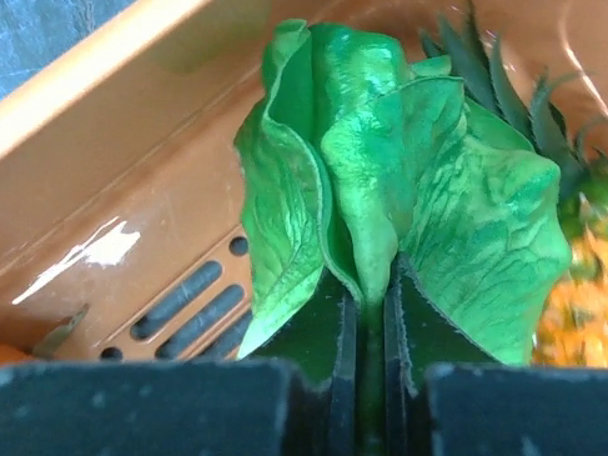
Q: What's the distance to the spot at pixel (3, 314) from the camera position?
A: 10.0 inches
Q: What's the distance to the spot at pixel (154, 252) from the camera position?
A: 10.3 inches
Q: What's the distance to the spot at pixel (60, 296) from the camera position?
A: 10.2 inches
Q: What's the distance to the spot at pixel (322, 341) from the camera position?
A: 3.4 inches
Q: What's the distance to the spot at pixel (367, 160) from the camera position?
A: 4.2 inches
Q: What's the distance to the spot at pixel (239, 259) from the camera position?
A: 10.5 inches
